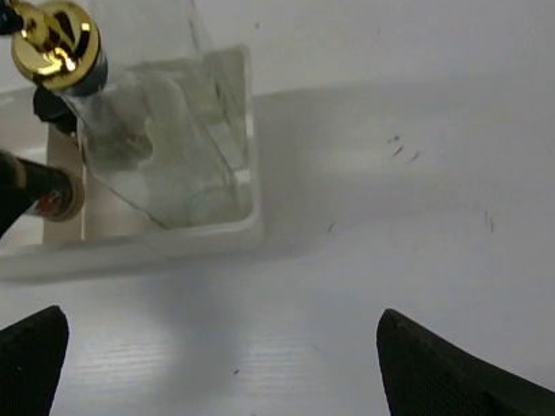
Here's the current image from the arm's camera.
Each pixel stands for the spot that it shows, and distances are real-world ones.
need distance the spot at (424, 362) to the spot at (142, 100)
About 0.197 m, straight-line.

Would the spot at (265, 71) be more than 0.23 m from the camera in this shot? Yes or no?
Yes.

What's the depth of the spot at (243, 415) in this frame?
Maybe 0.402 m.

i need the depth for the spot at (424, 362)
0.110 m.

Give me the direct distance from the spot at (265, 71) to the spot at (243, 415).
Close to 0.295 m.

